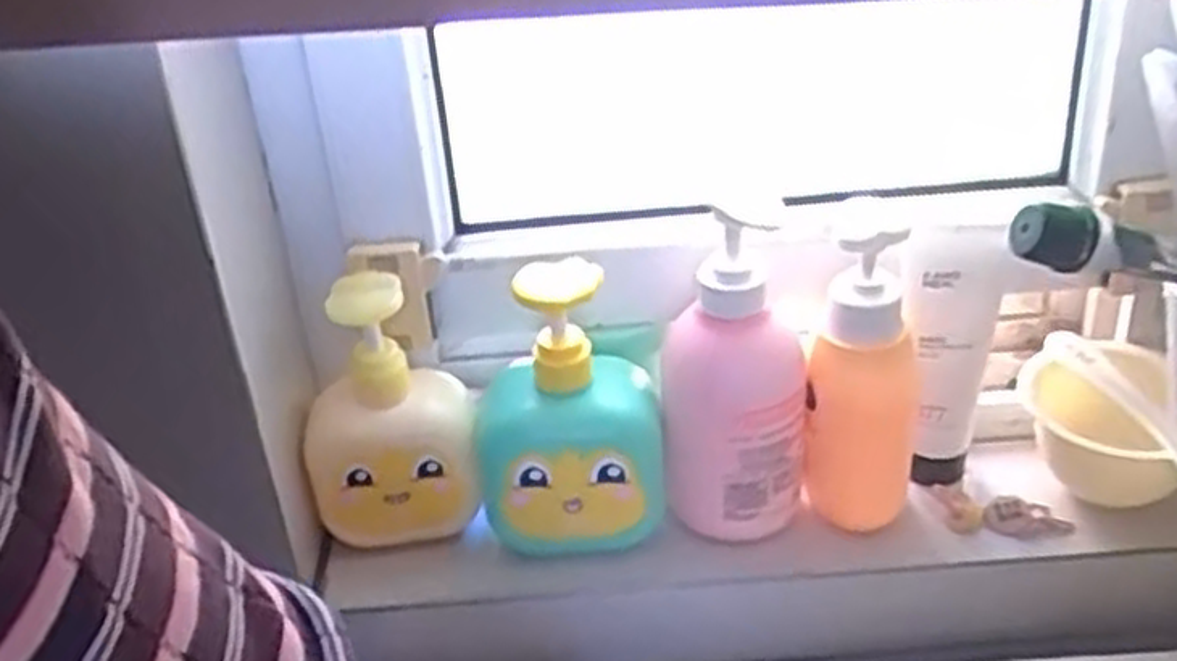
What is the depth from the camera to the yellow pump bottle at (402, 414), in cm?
62.9
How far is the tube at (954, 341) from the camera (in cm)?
65.1
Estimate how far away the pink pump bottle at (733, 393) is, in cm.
62.1
